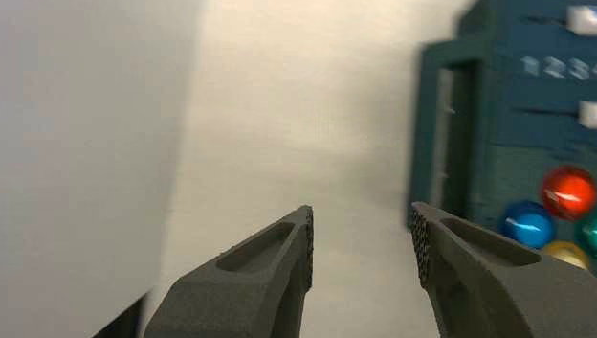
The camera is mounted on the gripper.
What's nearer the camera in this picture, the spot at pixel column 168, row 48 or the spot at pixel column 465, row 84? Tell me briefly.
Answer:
The spot at pixel column 465, row 84 is in front.
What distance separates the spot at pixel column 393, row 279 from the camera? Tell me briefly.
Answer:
Its depth is about 34.0 cm.
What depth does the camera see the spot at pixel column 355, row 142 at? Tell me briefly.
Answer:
I'd estimate 33.7 cm.
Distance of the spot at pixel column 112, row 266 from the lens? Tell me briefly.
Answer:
Depth: 30.3 cm.
